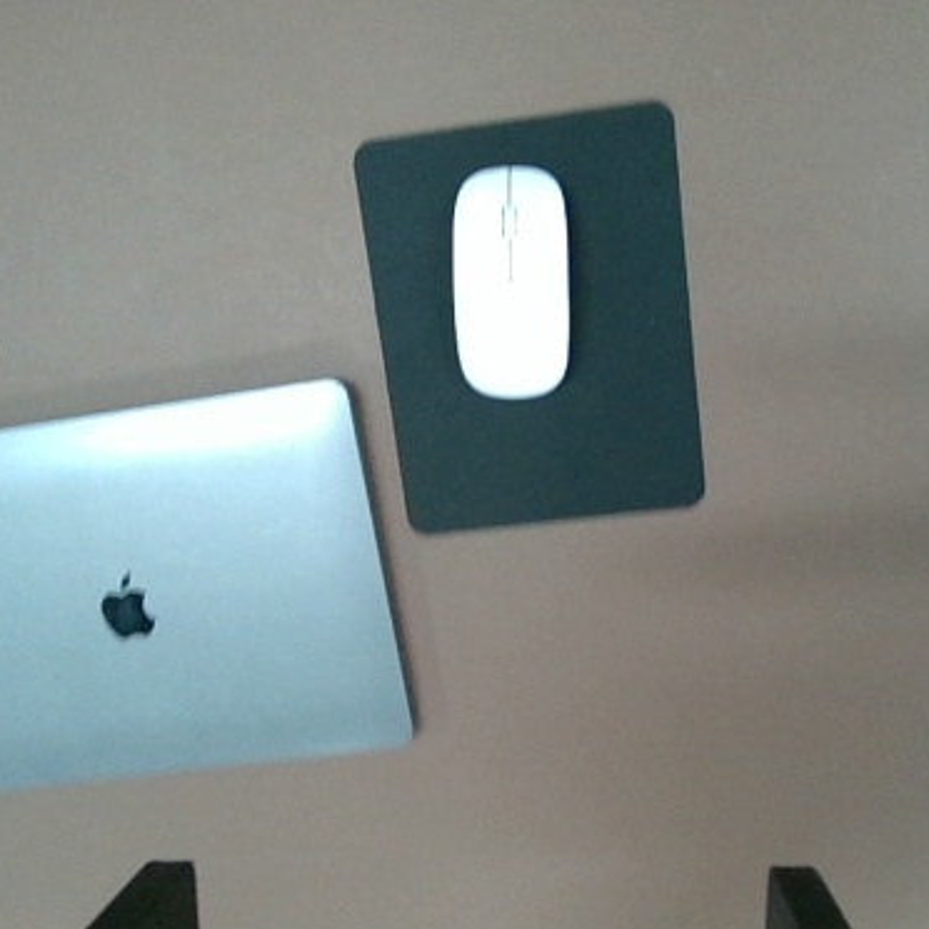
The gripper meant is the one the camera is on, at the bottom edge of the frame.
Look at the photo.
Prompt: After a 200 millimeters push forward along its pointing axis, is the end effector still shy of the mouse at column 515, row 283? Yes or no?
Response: yes

